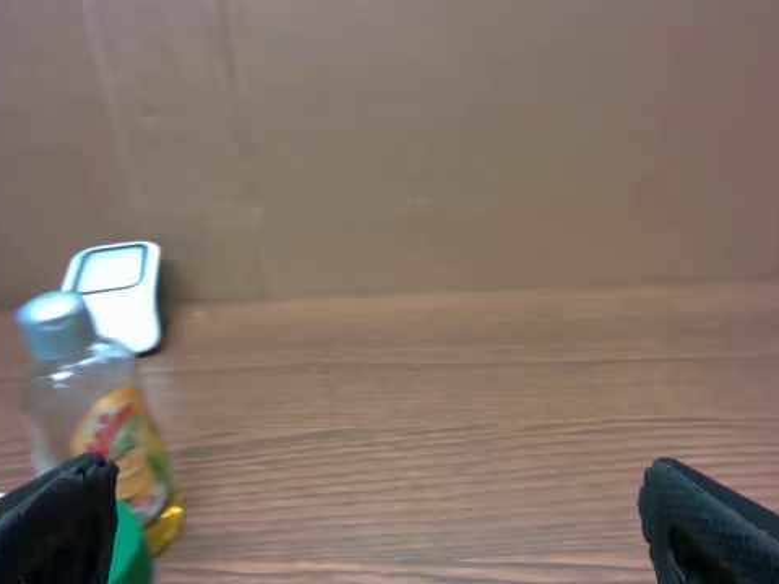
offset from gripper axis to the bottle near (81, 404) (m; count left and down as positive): (+0.16, +0.09)
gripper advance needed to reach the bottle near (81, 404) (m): 0.14
